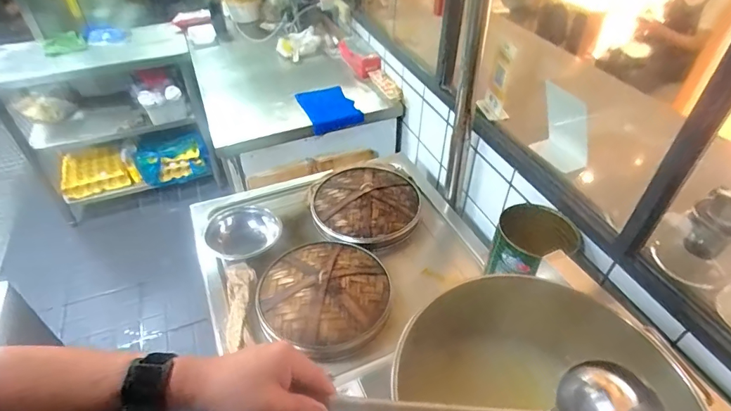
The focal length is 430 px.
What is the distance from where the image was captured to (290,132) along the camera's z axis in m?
1.307

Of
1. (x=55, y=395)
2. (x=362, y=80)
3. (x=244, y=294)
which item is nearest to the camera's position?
(x=55, y=395)

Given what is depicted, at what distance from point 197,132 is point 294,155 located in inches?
36.05

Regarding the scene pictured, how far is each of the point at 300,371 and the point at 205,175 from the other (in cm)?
191.6

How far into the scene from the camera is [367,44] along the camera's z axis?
1604 mm

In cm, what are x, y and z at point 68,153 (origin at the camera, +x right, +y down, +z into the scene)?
(-127.4, -22.5, 183.3)

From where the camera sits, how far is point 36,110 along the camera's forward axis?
2.008 m

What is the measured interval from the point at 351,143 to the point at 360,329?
29.49 inches

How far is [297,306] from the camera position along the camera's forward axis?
2.780 feet

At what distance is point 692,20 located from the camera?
7.184 feet

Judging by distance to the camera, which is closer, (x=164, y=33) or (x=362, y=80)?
(x=362, y=80)

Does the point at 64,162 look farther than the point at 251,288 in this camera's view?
Yes

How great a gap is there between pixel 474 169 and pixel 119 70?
148.5cm

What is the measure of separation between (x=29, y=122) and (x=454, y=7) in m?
1.918

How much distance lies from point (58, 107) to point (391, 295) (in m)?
1.901

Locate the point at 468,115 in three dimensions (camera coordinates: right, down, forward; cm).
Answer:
(24.3, -21.2, 100.8)

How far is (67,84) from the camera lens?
1.825 m

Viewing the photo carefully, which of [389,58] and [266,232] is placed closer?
[266,232]

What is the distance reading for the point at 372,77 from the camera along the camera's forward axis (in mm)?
1541

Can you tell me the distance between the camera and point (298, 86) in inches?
61.25

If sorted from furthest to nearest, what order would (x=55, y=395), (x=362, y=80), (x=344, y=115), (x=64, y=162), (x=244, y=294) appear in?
1. (x=64, y=162)
2. (x=362, y=80)
3. (x=344, y=115)
4. (x=244, y=294)
5. (x=55, y=395)

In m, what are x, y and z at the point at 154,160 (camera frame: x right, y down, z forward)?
(-0.962, -0.207, 1.951)

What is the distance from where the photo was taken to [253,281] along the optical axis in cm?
96.1
